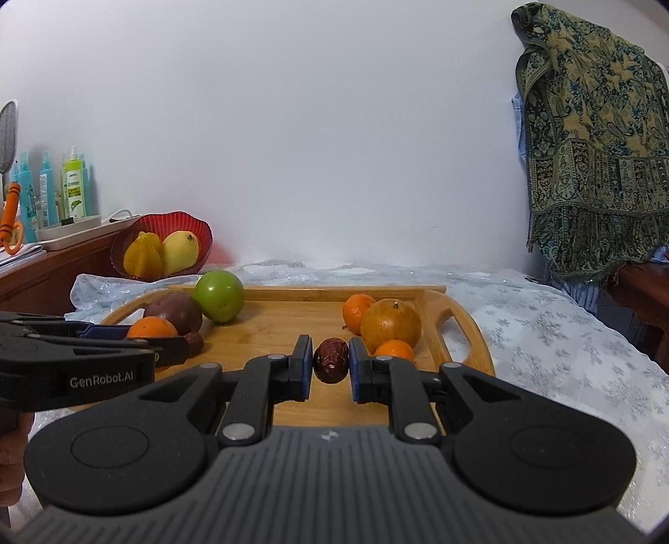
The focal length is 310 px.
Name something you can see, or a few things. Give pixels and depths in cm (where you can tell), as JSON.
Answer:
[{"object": "pale lace cover", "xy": [564, 334]}, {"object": "dark red date", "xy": [330, 359], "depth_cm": 12.8}]

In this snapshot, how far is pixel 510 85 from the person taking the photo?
540mm

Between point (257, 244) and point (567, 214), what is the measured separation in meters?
0.662

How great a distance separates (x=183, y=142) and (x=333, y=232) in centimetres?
42.2

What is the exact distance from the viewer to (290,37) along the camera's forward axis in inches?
21.90

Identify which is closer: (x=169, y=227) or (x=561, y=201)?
(x=561, y=201)

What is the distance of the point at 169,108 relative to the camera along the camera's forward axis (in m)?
0.618

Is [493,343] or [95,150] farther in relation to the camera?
[95,150]

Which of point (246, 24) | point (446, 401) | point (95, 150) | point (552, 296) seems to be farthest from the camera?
point (95, 150)

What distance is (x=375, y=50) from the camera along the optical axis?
0.553 meters

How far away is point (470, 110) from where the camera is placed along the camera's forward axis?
0.573 m

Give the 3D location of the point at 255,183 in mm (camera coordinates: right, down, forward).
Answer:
(-169, -186, 660)

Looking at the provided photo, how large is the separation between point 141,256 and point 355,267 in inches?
16.43

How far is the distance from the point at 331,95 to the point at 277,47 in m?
0.177

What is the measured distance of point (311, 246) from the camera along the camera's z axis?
27.19 inches

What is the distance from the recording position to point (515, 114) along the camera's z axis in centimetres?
55.5

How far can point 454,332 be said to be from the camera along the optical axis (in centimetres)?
31.1

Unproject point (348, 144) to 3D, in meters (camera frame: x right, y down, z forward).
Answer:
(0.035, -0.258, 0.622)
